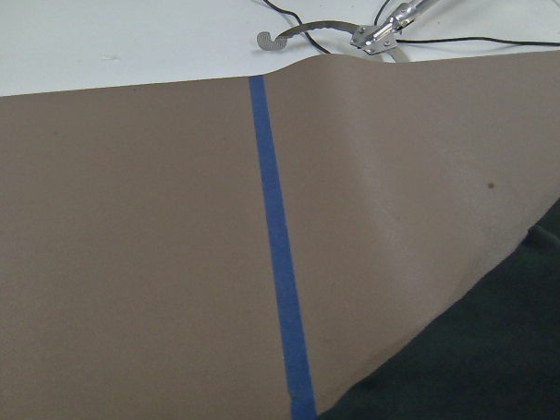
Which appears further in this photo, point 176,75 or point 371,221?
point 176,75

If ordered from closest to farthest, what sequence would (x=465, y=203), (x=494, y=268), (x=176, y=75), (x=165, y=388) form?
(x=165, y=388), (x=494, y=268), (x=465, y=203), (x=176, y=75)

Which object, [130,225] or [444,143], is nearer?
[130,225]

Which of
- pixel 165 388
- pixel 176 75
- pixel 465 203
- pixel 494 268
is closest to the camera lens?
pixel 165 388

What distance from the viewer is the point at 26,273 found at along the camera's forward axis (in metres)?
0.209

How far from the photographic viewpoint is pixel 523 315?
189mm

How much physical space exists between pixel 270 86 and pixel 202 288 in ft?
0.503

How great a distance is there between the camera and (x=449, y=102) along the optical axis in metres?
0.282

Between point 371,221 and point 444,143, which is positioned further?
point 444,143

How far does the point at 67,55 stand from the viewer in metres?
0.493

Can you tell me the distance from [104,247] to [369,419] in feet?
0.483

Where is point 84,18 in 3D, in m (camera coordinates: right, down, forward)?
(-0.246, -0.241, 0.541)

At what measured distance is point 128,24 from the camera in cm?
53.2

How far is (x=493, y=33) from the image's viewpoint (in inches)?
20.53

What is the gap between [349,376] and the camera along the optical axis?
178 mm

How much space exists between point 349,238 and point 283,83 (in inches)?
5.08

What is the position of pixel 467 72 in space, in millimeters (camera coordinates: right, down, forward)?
(130, -96, 301)

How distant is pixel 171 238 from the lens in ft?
0.722

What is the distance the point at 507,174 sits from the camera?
24.5cm

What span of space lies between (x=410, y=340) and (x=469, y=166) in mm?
115

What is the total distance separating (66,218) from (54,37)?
0.392m

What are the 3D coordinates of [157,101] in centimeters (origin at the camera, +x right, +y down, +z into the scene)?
(-8.1, -7.2, 28.5)

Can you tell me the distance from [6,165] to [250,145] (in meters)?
0.145
